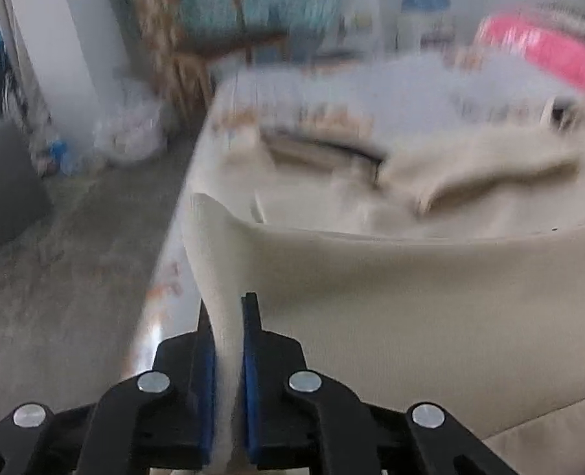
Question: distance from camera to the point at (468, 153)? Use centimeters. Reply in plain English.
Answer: The camera is 32.0 cm from the point at (468, 153).

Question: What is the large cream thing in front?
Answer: It is a piece of cream fabric, possibly a garment.

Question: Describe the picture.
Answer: A black gripper holds up cream fabric over a pale table, with a blurry room behind it.

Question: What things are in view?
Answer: Cream fabric, black gripper, table, chair, clear plastic bag, pink item

